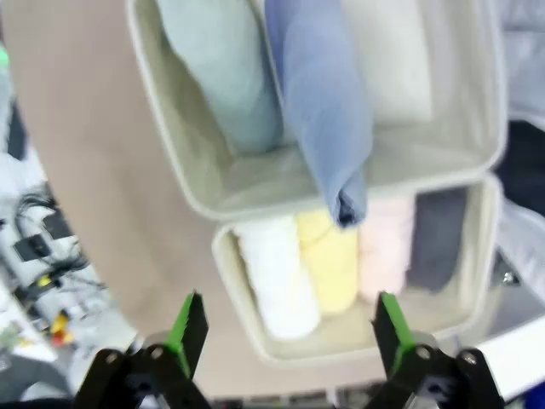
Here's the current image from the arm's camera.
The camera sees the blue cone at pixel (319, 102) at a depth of 0.205m.
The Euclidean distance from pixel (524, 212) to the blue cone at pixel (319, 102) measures 0.350m.
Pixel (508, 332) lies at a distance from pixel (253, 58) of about 0.869m.
